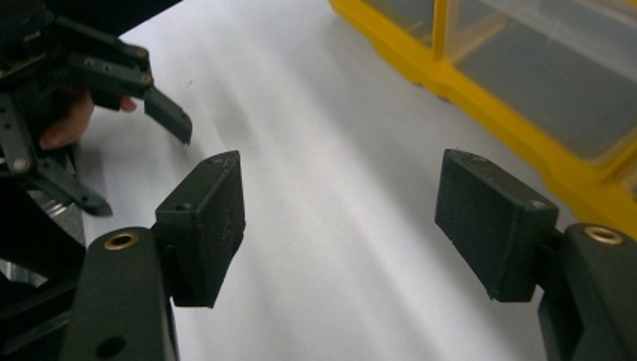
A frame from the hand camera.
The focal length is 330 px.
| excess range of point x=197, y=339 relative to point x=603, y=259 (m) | 0.139 |
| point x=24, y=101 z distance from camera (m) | 0.198 |
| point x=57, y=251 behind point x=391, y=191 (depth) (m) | 0.189 |
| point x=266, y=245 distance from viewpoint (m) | 0.220 |
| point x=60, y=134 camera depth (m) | 0.241 |
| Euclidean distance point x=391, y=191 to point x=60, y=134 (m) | 0.245 |
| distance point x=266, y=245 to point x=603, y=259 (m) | 0.184 |
